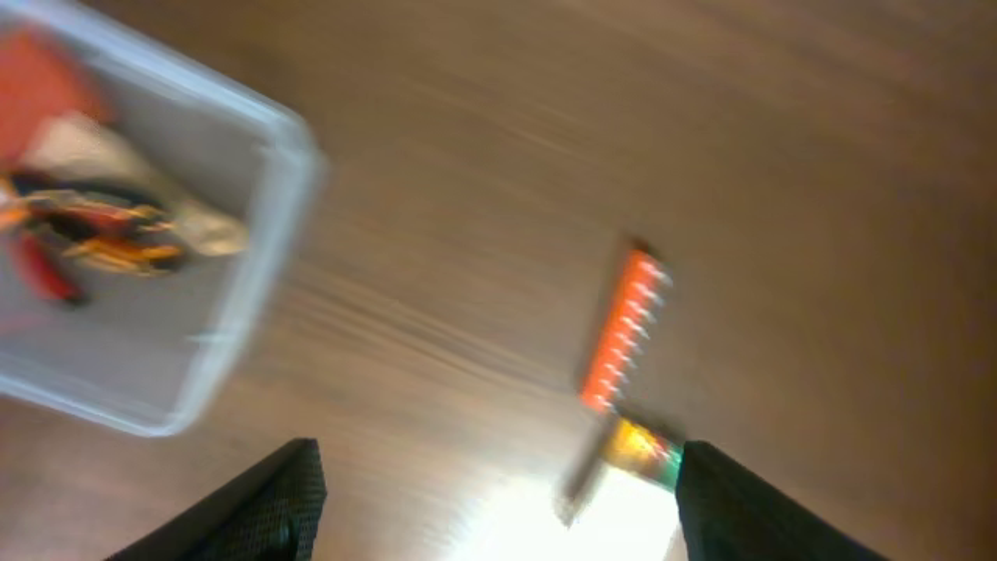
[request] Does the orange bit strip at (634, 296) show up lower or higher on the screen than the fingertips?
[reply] The orange bit strip at (634, 296) is higher in the image.
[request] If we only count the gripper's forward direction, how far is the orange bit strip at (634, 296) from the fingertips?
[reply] 261 mm ahead.
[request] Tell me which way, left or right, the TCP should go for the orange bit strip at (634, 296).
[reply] The orange bit strip at (634, 296)? right.
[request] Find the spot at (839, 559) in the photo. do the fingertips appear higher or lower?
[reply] In the photo, the fingertips appear higher than the spot at (839, 559).
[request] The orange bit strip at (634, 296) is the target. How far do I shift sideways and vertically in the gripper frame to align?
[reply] Move 101 mm to the right and 95 mm down.
